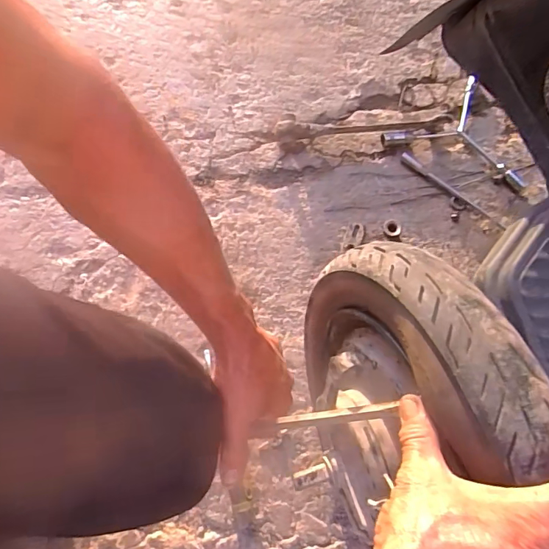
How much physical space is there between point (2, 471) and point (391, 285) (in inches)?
12.88

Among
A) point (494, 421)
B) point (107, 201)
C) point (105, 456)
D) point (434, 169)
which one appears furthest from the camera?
point (434, 169)

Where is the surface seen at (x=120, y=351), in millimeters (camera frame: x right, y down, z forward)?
(-130, 65, 402)

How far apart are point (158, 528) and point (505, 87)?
590 mm

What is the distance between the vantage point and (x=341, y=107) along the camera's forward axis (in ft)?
2.62

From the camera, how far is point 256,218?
2.385ft

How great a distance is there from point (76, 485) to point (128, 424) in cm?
5.9

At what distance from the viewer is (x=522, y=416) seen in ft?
0.90

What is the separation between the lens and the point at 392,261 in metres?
0.36

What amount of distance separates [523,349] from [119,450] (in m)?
0.32

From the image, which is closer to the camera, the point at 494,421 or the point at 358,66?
the point at 494,421

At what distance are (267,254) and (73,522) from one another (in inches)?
16.64

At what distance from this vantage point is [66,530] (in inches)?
14.78

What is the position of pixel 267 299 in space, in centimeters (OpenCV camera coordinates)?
(-1.0, 3.5, 68.0)

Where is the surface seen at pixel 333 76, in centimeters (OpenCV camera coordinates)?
(10.2, -34.2, 82.3)

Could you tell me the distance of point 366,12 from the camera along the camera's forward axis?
34.70 inches

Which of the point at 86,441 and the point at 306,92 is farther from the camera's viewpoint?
the point at 306,92

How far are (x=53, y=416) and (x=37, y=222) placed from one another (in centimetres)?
42.0

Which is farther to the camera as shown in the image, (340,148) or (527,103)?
(340,148)

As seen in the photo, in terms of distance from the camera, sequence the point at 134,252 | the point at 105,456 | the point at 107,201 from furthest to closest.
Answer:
the point at 105,456
the point at 134,252
the point at 107,201

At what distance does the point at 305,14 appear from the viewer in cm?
87.6

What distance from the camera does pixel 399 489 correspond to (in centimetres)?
27.9

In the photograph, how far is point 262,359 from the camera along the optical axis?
43.7 cm
